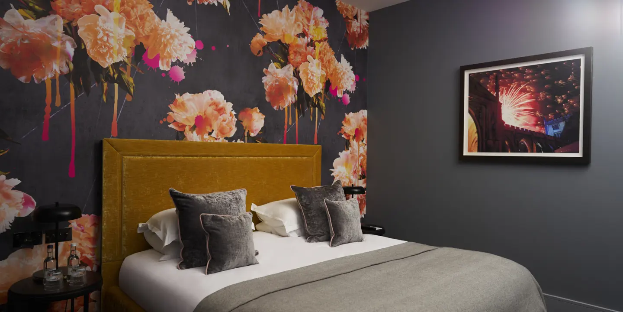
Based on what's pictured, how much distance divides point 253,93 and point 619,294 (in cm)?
302

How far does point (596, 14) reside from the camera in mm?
2863

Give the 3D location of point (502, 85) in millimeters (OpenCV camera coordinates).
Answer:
(1552, -575, 3275)

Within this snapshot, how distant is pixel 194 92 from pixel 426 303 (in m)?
2.10

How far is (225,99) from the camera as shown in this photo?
310 centimetres

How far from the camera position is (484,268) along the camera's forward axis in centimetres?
216

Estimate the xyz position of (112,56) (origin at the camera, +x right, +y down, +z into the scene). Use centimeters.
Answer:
(-124, -62, 251)

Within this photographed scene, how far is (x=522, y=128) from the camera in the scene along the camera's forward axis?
3.17 meters

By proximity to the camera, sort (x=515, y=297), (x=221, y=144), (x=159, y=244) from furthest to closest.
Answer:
(x=221, y=144)
(x=159, y=244)
(x=515, y=297)

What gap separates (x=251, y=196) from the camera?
10.5ft

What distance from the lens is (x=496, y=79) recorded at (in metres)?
3.31

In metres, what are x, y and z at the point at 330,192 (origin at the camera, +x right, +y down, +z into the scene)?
(0.15, 0.28, 3.07)

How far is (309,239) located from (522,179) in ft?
5.80

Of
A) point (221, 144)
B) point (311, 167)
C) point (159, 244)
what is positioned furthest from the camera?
point (311, 167)

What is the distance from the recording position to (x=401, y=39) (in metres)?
3.96

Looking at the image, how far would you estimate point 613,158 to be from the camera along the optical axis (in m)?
2.78

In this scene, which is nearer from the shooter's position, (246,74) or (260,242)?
(260,242)

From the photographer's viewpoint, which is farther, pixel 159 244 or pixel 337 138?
pixel 337 138

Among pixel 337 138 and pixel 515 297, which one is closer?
pixel 515 297

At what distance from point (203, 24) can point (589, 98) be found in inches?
111

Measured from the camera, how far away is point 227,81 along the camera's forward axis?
10.2 feet

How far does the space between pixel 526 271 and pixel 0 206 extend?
9.55ft

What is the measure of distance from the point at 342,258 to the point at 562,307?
1.86 metres
